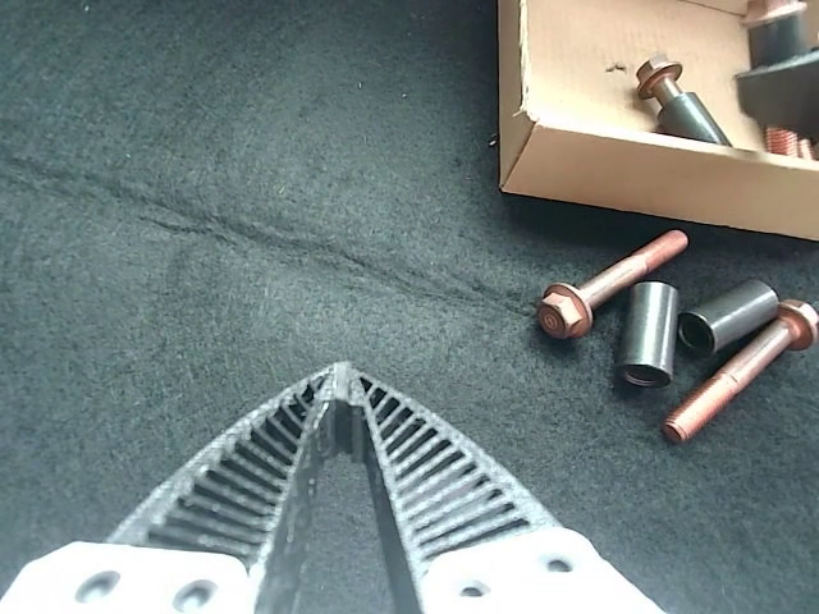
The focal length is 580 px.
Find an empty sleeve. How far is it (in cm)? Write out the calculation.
Pixel: (645, 333)
Opposite edges: (642, 387), (653, 281)
Size in the image = √((653 - 642)² + (387 - 281)²) = 107 px
True size ≈ 4.0 cm
Distance from the camera = focal length · true size / size in the image = 580 · 4.0 / 107 = 21.7 cm
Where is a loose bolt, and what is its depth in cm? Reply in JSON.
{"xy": [616, 280], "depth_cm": 21.9}
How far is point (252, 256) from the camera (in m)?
0.208
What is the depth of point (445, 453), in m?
0.103
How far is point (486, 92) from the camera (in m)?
0.270
